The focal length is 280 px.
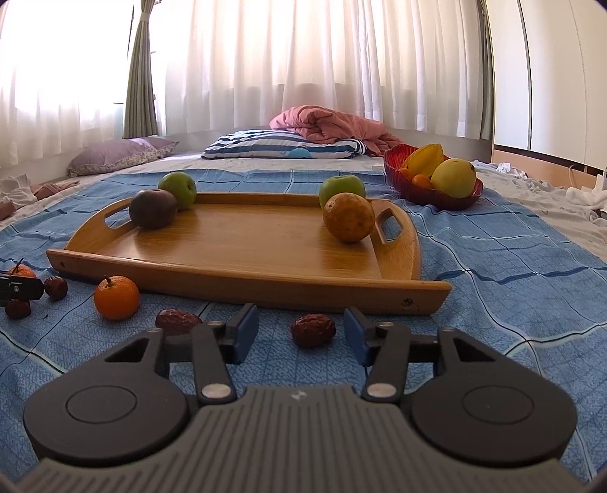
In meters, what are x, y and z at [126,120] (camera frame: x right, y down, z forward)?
(-1.057, -0.738, 1.381)

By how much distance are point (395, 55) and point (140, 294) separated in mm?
1812

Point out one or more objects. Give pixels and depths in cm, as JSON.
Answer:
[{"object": "yellow-brown fruit", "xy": [348, 217], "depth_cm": 26.3}, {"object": "wooden tray", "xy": [247, 280], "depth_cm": 18.4}, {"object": "red bowl", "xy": [433, 197], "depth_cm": 44.8}, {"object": "red date", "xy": [312, 330], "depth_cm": 15.2}, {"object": "pink quilt", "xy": [326, 123], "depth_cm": 110.4}, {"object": "dark purple fruit", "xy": [153, 214], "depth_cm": 30.5}]

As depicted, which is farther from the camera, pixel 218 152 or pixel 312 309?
pixel 218 152

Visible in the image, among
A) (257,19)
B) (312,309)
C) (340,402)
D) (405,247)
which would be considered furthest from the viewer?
(257,19)

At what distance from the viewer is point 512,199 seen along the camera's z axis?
52.3 cm

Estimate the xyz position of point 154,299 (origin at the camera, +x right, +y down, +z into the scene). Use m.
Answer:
(-0.111, 0.044, 0.193)

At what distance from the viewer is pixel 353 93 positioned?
1526 millimetres

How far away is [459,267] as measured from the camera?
0.223 m

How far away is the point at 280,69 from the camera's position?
147.2cm

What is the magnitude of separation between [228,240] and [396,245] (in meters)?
0.166

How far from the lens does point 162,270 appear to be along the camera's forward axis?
0.625ft

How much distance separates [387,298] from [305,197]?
0.253 meters

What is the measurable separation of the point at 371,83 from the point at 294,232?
1523mm

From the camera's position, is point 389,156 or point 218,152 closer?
point 389,156

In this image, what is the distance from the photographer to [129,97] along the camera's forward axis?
1335 millimetres

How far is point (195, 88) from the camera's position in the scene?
5.027ft

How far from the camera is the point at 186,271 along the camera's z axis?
0.618 ft
